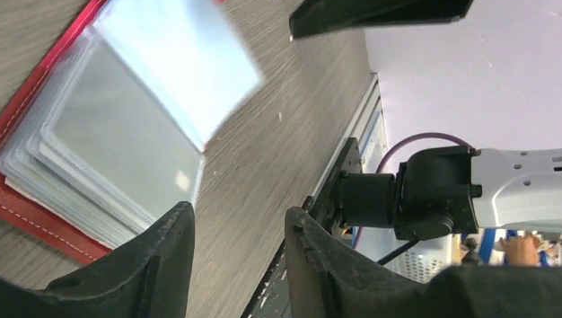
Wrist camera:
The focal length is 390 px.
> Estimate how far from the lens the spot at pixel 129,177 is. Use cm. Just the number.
16.1
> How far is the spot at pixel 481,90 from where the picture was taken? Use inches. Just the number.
25.7
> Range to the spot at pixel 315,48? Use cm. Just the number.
43.1
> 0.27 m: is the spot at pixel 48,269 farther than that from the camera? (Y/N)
N
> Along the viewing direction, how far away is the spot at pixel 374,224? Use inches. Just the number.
17.3
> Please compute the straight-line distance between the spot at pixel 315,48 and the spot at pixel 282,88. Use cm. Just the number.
10.5
